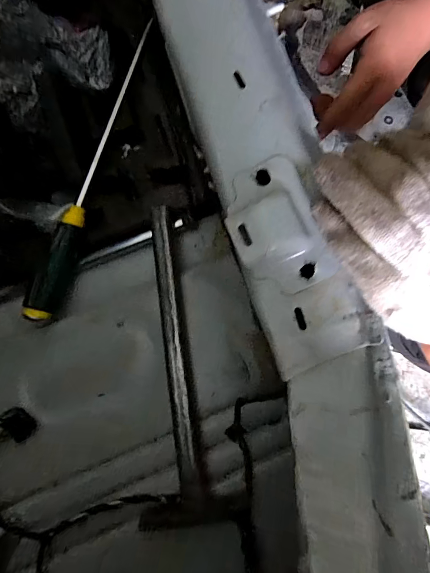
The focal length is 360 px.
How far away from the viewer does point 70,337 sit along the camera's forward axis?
0.423 meters

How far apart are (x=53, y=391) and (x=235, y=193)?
29.9 cm

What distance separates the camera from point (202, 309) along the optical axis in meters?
0.408

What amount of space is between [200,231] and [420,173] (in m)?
0.277

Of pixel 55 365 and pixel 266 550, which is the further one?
pixel 55 365

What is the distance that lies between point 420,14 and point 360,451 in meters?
0.343

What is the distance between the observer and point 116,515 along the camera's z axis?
391 mm

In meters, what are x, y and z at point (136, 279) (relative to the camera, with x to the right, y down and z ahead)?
(-0.084, -0.014, 0.428)

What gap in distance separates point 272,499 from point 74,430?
0.687ft

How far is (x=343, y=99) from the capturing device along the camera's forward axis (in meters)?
0.272

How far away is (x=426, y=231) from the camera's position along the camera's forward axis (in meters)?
0.176

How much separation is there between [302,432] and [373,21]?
31.8 centimetres

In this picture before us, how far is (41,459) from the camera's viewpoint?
1.345 ft

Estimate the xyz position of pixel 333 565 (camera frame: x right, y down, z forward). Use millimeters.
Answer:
(58, 129, 182)

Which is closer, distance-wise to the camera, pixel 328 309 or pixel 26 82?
pixel 328 309

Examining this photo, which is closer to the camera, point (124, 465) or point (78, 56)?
point (124, 465)

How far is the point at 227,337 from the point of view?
0.400 metres

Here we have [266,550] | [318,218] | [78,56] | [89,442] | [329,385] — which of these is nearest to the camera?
[318,218]

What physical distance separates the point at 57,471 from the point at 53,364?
10.0 centimetres

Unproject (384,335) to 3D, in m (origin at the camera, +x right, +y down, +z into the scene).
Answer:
(0.098, 0.027, 0.197)

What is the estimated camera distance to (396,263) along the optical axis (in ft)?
0.578

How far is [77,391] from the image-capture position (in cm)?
41.7

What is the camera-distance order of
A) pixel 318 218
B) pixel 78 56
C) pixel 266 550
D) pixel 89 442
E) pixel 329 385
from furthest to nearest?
pixel 78 56
pixel 89 442
pixel 266 550
pixel 329 385
pixel 318 218
